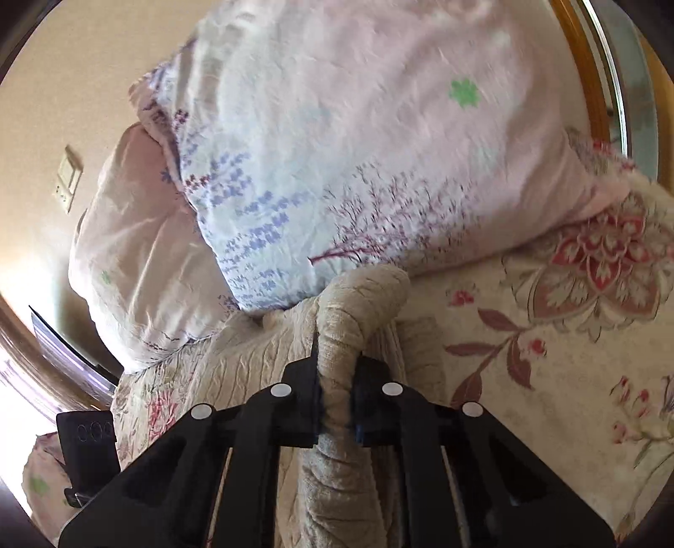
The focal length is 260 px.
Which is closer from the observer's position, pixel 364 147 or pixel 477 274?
pixel 364 147

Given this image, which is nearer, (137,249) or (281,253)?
(281,253)

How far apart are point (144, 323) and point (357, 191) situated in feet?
1.29

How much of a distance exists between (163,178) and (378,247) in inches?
11.05

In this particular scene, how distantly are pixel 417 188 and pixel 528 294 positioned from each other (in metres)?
0.11

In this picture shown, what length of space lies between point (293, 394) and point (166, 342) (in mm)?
413

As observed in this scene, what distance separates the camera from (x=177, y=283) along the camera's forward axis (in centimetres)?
31.2

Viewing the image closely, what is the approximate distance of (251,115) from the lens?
186 millimetres

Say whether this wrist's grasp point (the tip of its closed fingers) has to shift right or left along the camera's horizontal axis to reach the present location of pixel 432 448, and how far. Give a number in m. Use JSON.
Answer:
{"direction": "right", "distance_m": 0.024}

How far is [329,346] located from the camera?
9.7 cm

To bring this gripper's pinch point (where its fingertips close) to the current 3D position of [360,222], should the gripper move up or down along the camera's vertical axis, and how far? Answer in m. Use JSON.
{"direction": "up", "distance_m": 0.074}

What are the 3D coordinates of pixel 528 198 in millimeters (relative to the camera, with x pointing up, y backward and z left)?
(54, -143, -137)

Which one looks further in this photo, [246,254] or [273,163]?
[246,254]

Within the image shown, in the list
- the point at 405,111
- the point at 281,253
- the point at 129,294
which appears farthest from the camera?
the point at 129,294

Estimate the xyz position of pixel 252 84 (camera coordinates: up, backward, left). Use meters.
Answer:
(0.166, -0.174, 0.074)

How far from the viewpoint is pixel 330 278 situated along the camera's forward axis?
0.745 feet

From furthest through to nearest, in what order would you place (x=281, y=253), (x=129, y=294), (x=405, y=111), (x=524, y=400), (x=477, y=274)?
(x=129, y=294) → (x=281, y=253) → (x=477, y=274) → (x=405, y=111) → (x=524, y=400)

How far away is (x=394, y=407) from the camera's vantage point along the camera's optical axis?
73mm

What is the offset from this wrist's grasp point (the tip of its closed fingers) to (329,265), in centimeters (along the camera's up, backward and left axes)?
(4.4, -8.9, 0.7)

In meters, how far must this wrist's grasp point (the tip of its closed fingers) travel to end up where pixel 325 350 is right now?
0.03

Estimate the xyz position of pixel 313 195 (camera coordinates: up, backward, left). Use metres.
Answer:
(0.059, -0.192, 0.018)

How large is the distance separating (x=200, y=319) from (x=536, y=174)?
0.42m

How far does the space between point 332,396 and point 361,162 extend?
5.84 inches

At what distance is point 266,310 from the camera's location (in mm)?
286

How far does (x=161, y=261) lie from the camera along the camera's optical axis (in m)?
0.30

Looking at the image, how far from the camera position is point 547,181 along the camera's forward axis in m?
0.14

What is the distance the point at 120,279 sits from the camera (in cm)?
29.6
